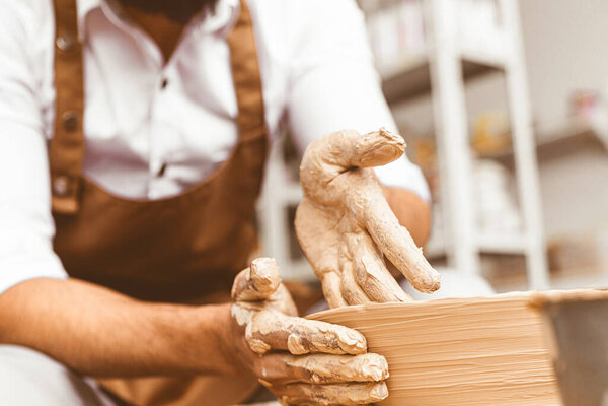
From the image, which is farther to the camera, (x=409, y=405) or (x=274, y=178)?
(x=274, y=178)

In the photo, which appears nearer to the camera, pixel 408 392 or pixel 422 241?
pixel 408 392

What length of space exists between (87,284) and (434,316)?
52 cm

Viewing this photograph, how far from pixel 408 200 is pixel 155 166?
0.46 m

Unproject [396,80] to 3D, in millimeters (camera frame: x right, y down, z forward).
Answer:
(366, -483, 2457)

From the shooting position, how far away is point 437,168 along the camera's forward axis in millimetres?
2199

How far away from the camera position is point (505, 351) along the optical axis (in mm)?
470

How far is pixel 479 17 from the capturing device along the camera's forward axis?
216 centimetres

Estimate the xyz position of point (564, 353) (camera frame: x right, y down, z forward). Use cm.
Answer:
(16, 9, 37)

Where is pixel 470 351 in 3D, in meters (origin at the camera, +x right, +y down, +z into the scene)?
(0.13, 0.12, 0.48)

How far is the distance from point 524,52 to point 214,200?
79.4 inches

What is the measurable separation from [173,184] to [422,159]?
60.2 inches

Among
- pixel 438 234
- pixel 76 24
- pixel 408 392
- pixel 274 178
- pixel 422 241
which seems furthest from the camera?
pixel 274 178

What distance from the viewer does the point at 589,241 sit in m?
2.11

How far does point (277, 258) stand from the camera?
2670 mm

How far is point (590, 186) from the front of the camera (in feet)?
7.88

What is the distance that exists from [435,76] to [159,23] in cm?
125

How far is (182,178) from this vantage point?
109 centimetres

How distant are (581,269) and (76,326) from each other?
185cm

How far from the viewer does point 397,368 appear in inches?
20.3

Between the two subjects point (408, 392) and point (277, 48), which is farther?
point (277, 48)

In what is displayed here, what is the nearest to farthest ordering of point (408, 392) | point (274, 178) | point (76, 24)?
point (408, 392) → point (76, 24) → point (274, 178)

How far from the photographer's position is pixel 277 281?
0.55m
